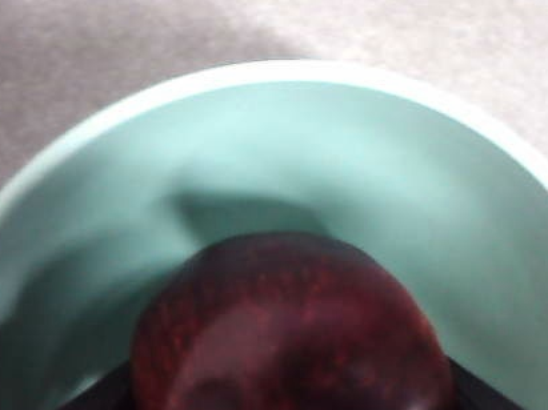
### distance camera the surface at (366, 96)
10.7 cm

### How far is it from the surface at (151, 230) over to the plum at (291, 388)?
5.8 cm

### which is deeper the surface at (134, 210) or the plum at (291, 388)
The surface at (134, 210)

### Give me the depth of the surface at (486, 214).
12.3 cm

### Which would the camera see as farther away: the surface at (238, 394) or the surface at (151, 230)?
The surface at (151, 230)

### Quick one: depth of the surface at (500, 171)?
11.1 cm

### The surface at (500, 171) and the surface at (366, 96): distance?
2.9 cm

